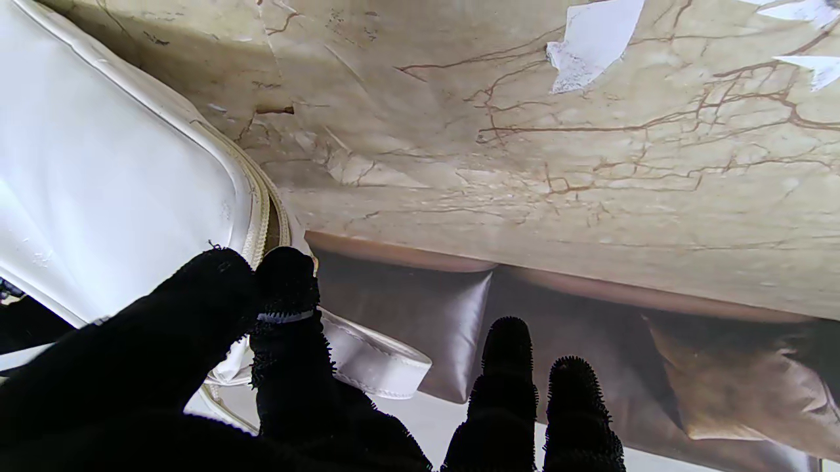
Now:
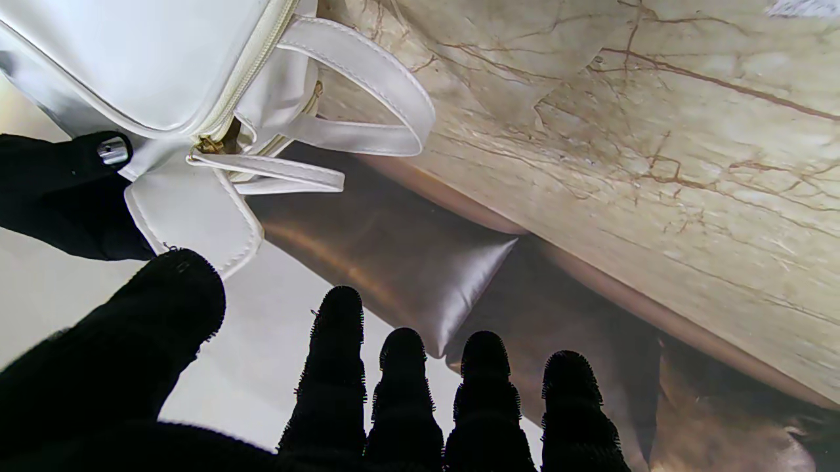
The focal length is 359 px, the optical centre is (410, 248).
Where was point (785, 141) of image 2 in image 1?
[609, 148]
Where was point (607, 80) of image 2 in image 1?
[492, 146]
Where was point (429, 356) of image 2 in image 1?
[453, 404]
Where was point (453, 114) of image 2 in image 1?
[402, 194]
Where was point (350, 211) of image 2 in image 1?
[340, 300]
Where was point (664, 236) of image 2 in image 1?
[591, 229]
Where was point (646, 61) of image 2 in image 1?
[507, 130]
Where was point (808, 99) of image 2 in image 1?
[602, 124]
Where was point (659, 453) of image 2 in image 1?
[687, 416]
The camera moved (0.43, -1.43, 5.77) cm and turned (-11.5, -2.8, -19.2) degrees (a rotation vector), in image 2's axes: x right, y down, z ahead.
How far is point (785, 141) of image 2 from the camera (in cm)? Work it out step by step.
Same point in image 1: (609, 148)
Lens distortion: small
Without the rotation = (609, 148) rotated by (11.5, 2.8, 19.2) degrees = (682, 145)
Parallax in x = 682 - 785 = -103 px
Pixels from centre = 682 - 410 = 272 px
Depth = (focal length × move right - pixels from centre × move ahead) / parallax = (359 × 0.43 - 272 × 5.77) / (-103) = (154.37 - 1569.44) / (-103) = -1415.07 / (-103) = 13.7 cm
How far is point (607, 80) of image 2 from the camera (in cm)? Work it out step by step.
Same point in image 1: (492, 146)
Lens distortion: small
Without the rotation = (492, 146) rotated by (11.5, 2.8, 19.2) degrees = (562, 102)
Parallax in x = 562 - 607 = -45 px
Pixels from centre = 562 - 410 = 152 px
Depth = (focal length × move right - pixels from centre × move ahead) / parallax = (359 × 0.43 - 152 × 5.77) / (-45) = (154.37 - 877.04) / (-45) = -722.67 / (-45) = 16.1 cm
